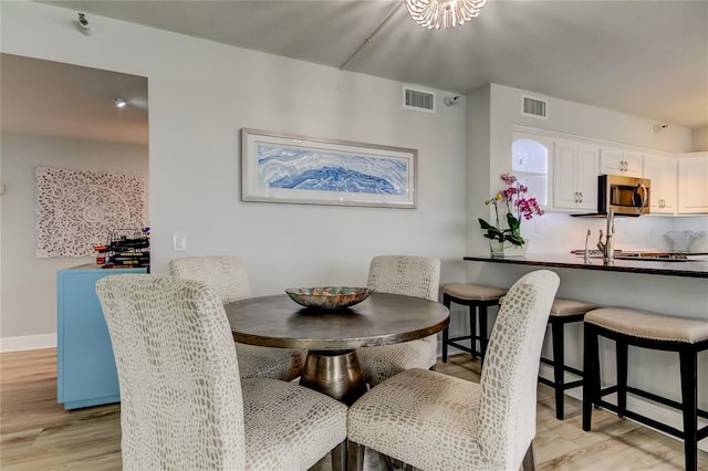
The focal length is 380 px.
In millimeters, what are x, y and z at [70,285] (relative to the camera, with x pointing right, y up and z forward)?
(-1846, -327, 2477)

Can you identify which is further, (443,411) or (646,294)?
(646,294)

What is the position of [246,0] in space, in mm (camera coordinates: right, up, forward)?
(-632, 1377, 2230)

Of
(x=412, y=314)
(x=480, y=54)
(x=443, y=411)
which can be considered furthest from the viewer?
(x=480, y=54)

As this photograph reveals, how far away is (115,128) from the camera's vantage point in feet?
12.9

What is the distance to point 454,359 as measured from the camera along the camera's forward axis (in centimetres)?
342

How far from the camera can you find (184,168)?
262 cm

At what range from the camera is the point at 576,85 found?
3.53 m

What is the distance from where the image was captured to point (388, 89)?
3.38 m

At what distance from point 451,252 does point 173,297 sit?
3.09m

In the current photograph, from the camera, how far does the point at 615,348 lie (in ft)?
8.09

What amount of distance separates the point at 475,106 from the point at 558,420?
2729 mm

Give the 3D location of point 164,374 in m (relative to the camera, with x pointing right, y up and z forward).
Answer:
(-0.50, -0.37, 1.00)

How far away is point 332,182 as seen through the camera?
3.11 meters

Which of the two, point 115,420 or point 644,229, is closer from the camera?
point 115,420

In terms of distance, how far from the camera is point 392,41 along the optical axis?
2.71m

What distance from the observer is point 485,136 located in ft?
11.6

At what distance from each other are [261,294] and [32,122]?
297 centimetres

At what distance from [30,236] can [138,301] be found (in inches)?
166

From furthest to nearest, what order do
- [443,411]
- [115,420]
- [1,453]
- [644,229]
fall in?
[644,229]
[115,420]
[1,453]
[443,411]

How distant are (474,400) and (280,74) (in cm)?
263

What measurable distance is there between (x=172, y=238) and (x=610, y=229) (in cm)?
302

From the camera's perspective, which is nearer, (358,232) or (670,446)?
(670,446)
